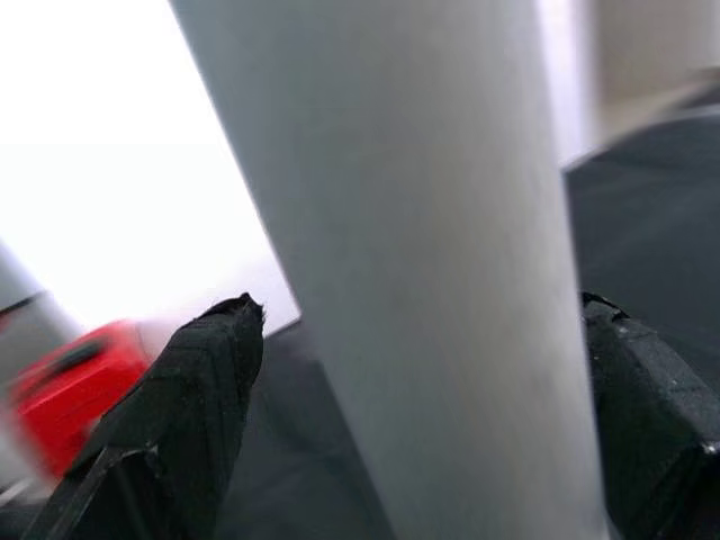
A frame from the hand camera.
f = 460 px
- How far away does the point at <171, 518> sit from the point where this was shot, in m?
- 0.061 meters
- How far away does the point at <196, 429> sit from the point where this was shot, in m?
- 0.067 meters
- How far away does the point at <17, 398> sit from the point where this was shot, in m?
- 0.747 meters
